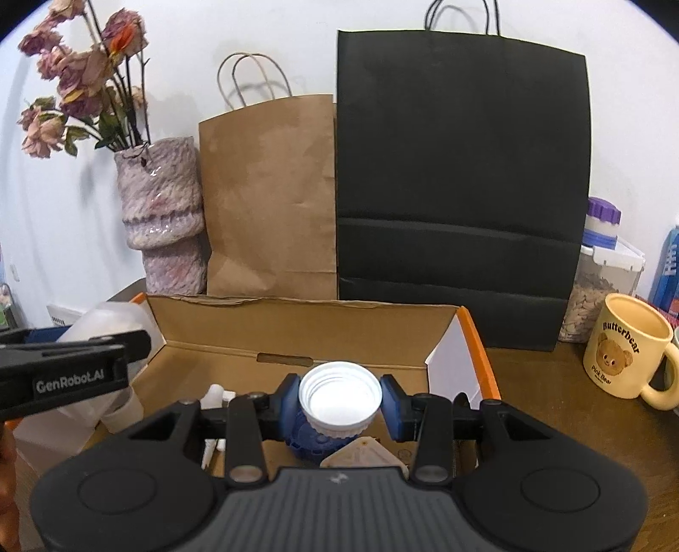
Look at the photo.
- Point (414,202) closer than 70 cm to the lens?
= yes
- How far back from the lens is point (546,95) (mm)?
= 191
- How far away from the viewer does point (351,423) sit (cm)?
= 12.0
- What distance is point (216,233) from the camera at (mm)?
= 419
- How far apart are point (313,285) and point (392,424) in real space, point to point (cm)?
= 29.0
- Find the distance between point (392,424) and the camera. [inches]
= 4.1
